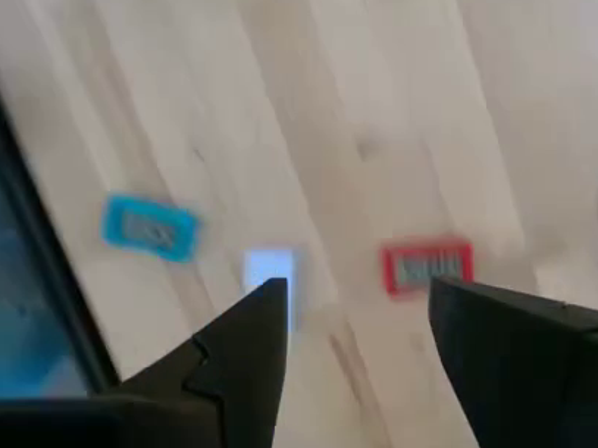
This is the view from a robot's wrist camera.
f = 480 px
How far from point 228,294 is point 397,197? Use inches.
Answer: 5.7 in
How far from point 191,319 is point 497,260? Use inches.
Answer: 9.2 in
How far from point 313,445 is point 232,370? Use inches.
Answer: 14.0 in
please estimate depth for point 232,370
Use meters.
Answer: 0.065 m
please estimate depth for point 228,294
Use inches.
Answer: 14.4 in
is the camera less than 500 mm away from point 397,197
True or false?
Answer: True
